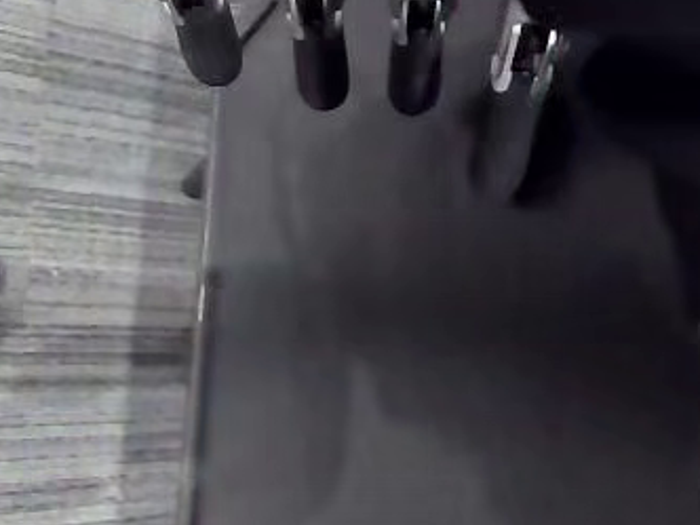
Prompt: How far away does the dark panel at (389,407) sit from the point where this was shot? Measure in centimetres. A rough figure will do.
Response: About 20 cm.

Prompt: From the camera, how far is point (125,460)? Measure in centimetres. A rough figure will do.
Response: 61 cm or so.

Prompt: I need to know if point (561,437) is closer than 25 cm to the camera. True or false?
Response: True.

